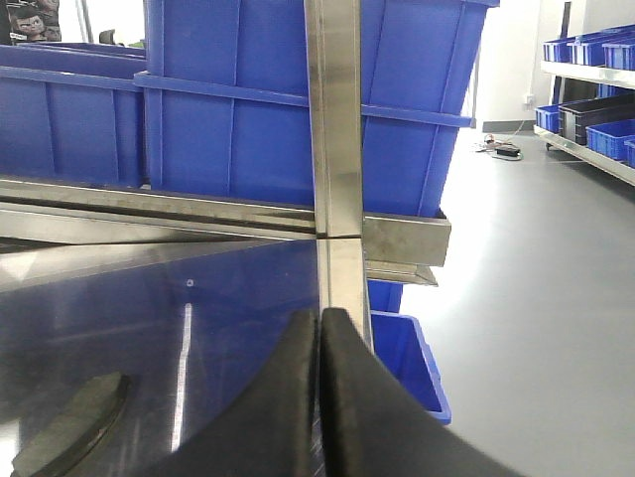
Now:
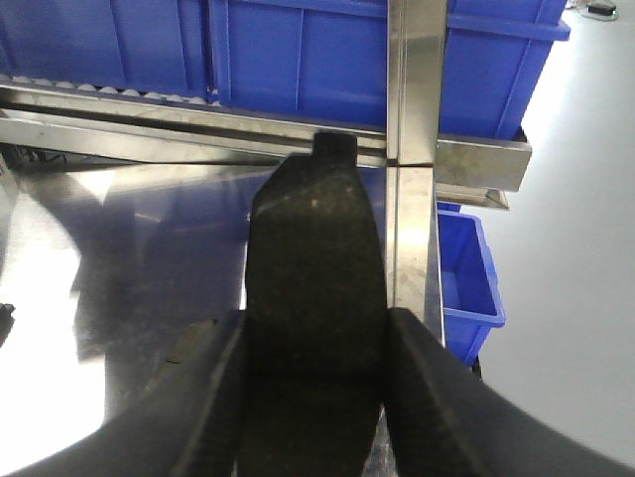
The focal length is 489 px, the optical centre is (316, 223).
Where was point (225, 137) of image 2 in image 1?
[154, 217]
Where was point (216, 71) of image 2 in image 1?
[149, 158]
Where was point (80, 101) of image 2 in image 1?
[3, 185]
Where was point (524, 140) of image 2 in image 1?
[444, 217]
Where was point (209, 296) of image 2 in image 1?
[122, 356]
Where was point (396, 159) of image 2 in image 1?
[325, 233]
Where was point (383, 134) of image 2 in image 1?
[312, 212]
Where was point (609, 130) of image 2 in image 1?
[528, 248]
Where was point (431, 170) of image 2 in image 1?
[359, 240]
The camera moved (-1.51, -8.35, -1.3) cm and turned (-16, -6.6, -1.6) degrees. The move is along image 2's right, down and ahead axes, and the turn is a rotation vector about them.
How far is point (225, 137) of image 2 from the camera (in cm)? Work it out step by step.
Same point in image 1: (154, 217)
Lens distortion: small
Corrected for the turn = (154, 217) rotated by (16, 6.6, 1.6) degrees = (211, 75)
Parallax in y = 75 − 137 = -62 px
Pixels from centre = 75 − 223 = -148 px
Depth = (focal length × move down − pixels from centre × move ahead) / parallax = (489 × (-8.35) − (-148) × (-1.3)) / (-62) = (-4083.15 − 192.4) / (-62) = -4275.55 / (-62) = 69.0 cm
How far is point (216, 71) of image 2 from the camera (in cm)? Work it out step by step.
Same point in image 1: (149, 158)
Lens distortion: small
Corrected for the turn = (149, 158) rotated by (16, 6.6, 1.6) degrees = (203, 10)
Parallax in y = 10 − 71 = -61 px
Pixels from centre = 10 − 223 = -213 px
Depth = (focal length × move down − pixels from centre × move ahead) / parallax = (489 × (-8.35) − (-213) × (-1.3)) / (-61) = (-4083.15 − 276.9) / (-61) = -4360.05 / (-61) = 71.5 cm
